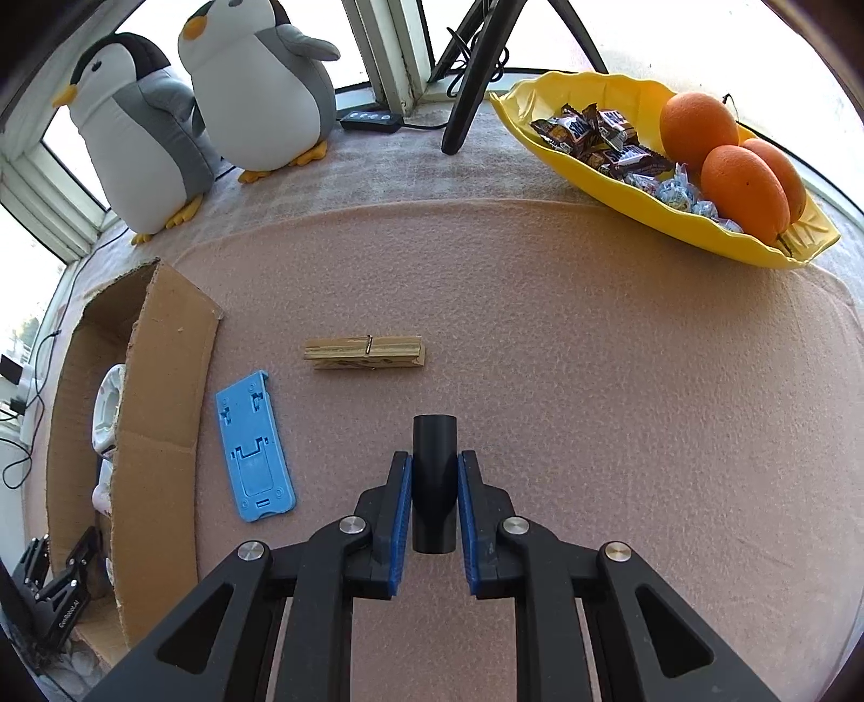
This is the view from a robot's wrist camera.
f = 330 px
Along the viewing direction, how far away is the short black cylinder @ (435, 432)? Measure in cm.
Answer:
About 11.3 centimeters.
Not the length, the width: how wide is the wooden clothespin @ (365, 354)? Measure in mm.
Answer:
It's about 16 millimeters across.
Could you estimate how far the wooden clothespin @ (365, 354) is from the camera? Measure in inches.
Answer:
6.1 inches, roughly.
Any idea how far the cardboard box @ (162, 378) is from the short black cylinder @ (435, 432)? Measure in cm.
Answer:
roughly 15.1 centimeters
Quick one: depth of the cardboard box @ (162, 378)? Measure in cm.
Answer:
Roughly 13.8 centimeters from the viewpoint.
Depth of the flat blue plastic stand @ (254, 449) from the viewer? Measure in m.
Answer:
The camera is 0.154 meters from the flat blue plastic stand @ (254, 449).
